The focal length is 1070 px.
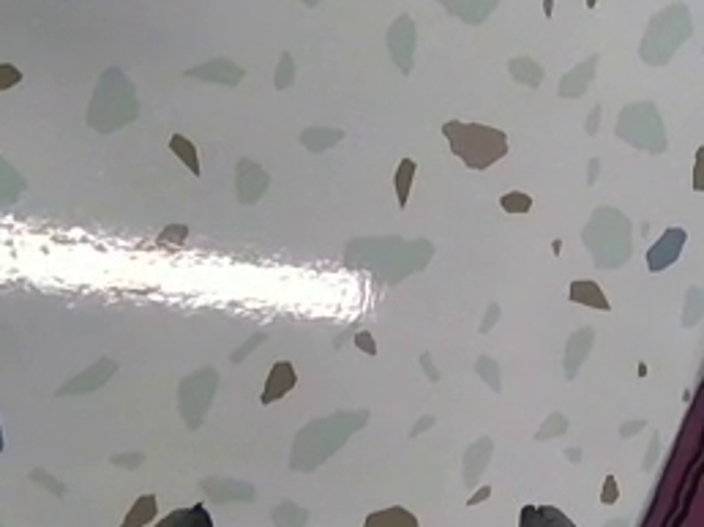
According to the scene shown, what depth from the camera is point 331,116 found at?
25.6 cm

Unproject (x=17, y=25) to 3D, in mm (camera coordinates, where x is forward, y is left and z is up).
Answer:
(221, 66, 47)

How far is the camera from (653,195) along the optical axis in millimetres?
309

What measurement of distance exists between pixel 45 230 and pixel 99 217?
1.2 cm

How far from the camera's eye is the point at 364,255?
273 millimetres

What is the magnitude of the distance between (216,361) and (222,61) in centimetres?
7.3

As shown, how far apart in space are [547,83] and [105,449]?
0.145 meters

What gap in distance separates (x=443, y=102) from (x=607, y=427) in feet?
0.416

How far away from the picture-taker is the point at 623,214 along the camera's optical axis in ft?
1.006

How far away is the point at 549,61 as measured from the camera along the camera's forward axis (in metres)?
0.278

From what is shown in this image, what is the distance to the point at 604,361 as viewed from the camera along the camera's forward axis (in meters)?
0.323

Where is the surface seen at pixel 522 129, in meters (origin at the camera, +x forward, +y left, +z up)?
(0.281, -0.045, 0.035)

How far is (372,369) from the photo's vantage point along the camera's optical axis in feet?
0.939

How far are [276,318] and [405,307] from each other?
0.120ft

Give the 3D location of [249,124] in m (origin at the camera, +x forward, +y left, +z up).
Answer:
(0.248, 0.023, 0.031)

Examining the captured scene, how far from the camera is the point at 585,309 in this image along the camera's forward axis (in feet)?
1.026

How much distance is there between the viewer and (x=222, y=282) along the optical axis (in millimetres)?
259

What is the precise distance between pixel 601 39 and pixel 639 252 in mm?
67
